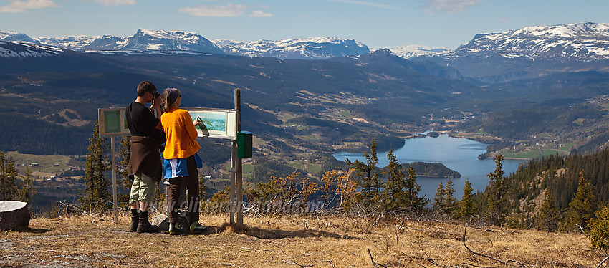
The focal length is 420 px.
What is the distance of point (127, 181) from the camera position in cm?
3278

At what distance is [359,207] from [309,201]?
193 cm

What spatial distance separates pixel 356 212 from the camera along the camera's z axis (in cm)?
1265

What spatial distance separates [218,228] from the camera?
10.1 m

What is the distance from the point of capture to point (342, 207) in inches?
569

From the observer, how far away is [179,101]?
8969 mm

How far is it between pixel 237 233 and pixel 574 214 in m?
52.0

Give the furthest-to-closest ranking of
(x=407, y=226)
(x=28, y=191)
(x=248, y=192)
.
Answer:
1. (x=28, y=191)
2. (x=248, y=192)
3. (x=407, y=226)

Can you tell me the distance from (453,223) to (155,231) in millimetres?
8927

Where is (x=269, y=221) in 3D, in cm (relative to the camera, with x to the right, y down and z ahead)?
(-95, 238, 1161)

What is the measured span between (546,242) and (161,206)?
11.3 meters

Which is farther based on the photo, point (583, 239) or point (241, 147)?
point (583, 239)

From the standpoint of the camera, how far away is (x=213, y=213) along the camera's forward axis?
1280 cm

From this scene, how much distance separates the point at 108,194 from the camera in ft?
124

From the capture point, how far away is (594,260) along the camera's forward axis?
876 centimetres

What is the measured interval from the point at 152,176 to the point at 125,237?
1340 mm

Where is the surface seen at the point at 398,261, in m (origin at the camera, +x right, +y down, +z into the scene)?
(1.63, 2.22, 7.36)

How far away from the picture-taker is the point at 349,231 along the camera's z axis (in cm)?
1086

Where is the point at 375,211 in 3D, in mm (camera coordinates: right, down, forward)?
(2249, 2430, 13398)

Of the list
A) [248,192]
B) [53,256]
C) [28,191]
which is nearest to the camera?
[53,256]

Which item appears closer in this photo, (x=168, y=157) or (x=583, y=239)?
(x=168, y=157)

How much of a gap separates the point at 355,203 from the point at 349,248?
5.34 metres

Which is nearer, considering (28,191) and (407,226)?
(407,226)
